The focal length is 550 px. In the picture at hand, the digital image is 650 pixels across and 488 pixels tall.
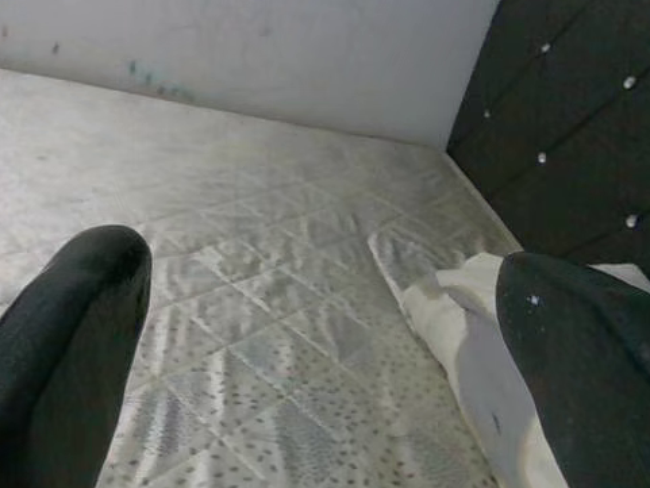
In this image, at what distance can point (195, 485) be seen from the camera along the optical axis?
489 millimetres

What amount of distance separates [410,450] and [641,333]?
0.564m

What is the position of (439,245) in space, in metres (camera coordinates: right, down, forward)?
(0.206, 0.002, 1.006)

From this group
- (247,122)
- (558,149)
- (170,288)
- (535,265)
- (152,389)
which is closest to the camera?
(535,265)

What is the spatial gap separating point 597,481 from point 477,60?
4.594ft

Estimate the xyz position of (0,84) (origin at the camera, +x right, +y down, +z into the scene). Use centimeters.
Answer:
(-71.5, -35.2, 116.1)

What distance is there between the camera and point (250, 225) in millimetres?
906

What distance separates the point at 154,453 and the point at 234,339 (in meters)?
0.183

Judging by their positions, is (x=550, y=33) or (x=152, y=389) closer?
(x=152, y=389)

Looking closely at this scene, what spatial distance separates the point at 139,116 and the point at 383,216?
58.2 cm

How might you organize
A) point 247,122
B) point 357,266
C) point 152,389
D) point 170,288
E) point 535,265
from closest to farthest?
point 535,265
point 152,389
point 170,288
point 357,266
point 247,122

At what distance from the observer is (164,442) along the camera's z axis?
20.37 inches

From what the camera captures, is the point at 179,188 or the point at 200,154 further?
the point at 200,154

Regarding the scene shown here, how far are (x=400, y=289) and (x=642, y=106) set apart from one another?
450mm

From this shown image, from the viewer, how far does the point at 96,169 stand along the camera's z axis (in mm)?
941

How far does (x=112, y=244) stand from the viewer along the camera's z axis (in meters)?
0.087

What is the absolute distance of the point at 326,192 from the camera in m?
1.083

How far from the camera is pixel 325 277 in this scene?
831 millimetres

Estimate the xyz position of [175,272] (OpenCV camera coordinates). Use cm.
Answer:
(-20.6, 3.9, 74.6)

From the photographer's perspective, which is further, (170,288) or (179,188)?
(179,188)

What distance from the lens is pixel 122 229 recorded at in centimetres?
9.5

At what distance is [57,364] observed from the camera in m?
0.064
